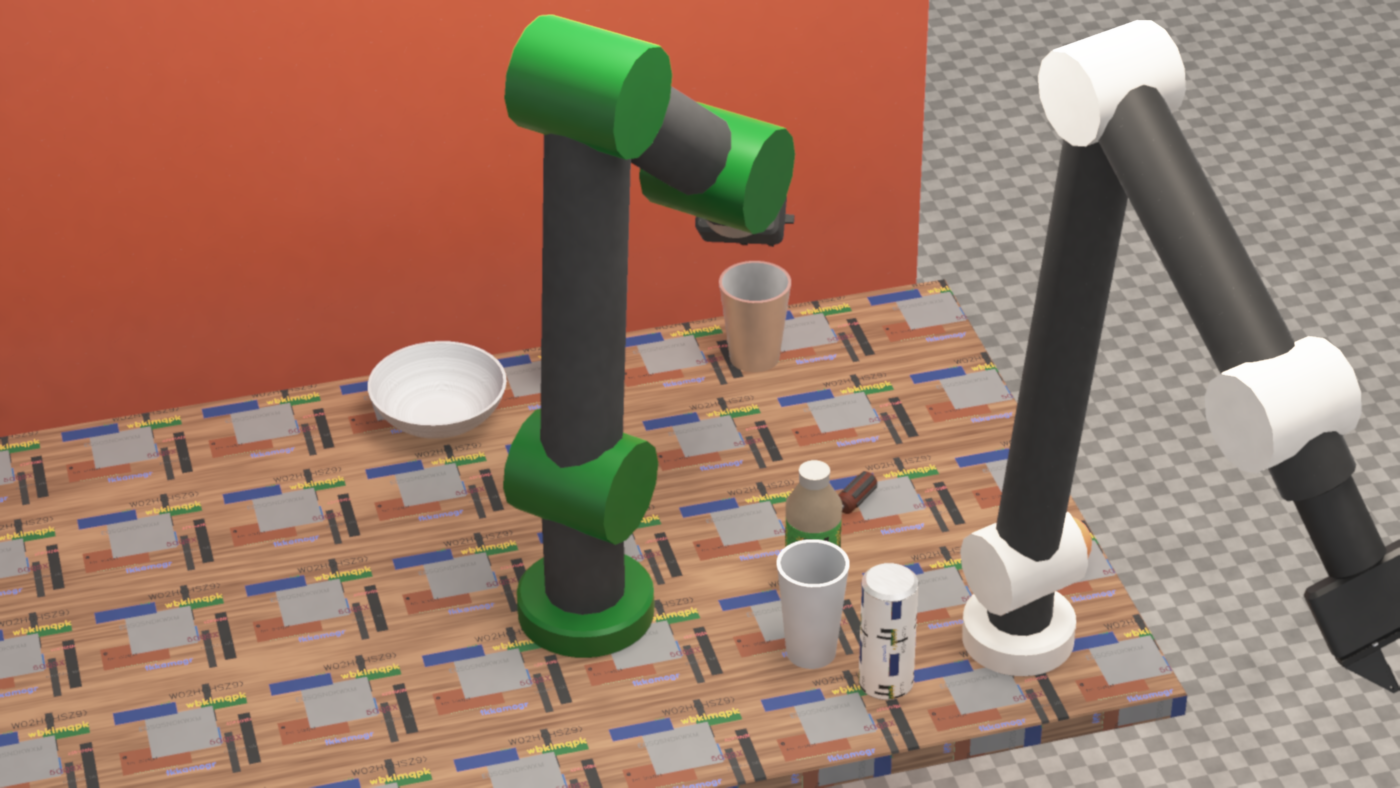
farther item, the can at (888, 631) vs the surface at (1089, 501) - the surface at (1089, 501)
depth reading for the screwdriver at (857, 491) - 3.22 metres
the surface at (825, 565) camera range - 3.03 metres
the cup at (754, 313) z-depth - 3.36 metres
